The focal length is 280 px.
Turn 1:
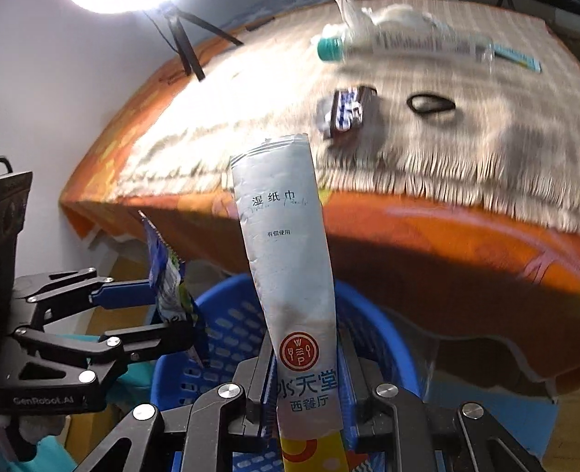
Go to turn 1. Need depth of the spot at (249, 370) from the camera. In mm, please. 88 millimetres
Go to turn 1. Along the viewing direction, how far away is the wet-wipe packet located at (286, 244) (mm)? 113 millimetres
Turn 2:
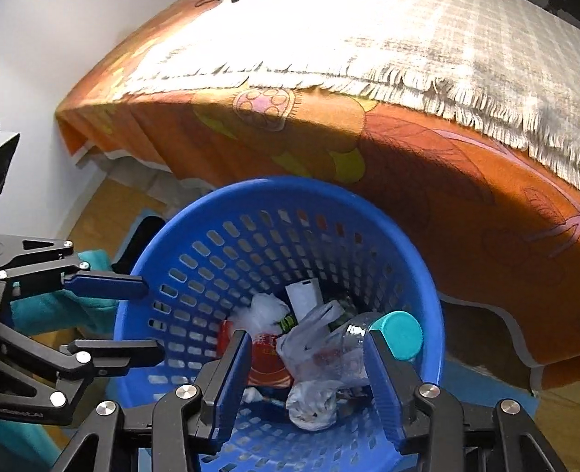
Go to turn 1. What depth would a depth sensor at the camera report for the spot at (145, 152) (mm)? 380 millimetres
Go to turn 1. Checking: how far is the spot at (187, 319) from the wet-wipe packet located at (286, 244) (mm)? 75 millimetres
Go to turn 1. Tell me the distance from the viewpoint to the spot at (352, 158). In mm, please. 213 millimetres
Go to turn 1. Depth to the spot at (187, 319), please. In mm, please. 142 millimetres
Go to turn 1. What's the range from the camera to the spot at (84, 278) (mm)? 177 millimetres
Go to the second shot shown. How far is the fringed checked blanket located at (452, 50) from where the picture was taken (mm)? 178 millimetres
